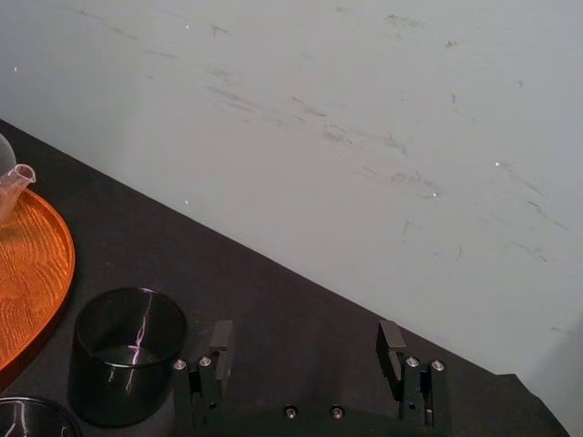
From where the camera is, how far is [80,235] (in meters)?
0.371

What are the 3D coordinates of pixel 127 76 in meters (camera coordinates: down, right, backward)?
(-0.185, -0.207, -0.443)

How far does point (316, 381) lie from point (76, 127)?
45.3 cm

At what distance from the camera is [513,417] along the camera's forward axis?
0.377 m

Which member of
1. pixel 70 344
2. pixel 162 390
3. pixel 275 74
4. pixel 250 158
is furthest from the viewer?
pixel 250 158

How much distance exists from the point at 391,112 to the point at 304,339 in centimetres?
24.9

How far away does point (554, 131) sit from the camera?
0.337m

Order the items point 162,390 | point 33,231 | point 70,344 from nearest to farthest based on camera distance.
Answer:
1. point 162,390
2. point 70,344
3. point 33,231

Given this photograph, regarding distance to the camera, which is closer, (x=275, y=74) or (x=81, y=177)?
(x=275, y=74)

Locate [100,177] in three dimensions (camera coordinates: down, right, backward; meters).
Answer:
(-0.064, -0.264, -0.488)

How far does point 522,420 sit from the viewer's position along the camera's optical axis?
0.379 metres

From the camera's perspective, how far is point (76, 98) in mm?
474

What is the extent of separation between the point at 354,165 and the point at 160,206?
0.259 meters

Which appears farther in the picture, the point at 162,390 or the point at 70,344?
the point at 70,344

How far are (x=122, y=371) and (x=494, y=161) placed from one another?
0.370m

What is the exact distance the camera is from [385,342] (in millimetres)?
163

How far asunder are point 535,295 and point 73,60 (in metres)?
0.626

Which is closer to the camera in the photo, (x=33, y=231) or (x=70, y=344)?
(x=70, y=344)

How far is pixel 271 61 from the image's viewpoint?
0.389 metres

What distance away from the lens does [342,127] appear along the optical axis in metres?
0.392

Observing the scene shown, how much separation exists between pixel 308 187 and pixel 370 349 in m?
0.194

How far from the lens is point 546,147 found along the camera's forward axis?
0.344 metres

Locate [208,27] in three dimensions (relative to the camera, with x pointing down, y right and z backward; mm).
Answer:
(-219, -95, -396)
